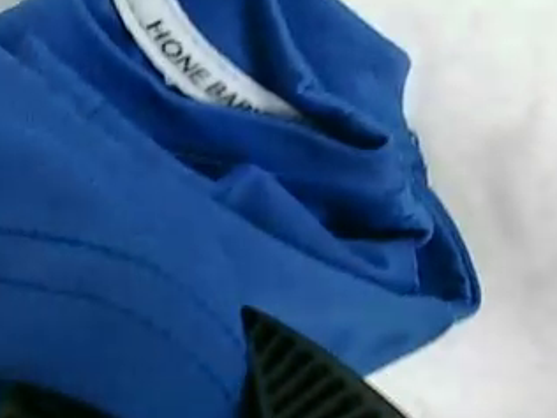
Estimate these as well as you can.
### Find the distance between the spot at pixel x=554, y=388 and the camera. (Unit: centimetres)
20.3

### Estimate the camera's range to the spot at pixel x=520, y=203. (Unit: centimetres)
18.6

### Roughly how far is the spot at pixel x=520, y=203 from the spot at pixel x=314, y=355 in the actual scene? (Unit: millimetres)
92

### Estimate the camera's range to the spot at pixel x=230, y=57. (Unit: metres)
0.148

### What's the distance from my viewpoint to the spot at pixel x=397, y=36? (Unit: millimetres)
172

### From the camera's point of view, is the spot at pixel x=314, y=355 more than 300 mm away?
no

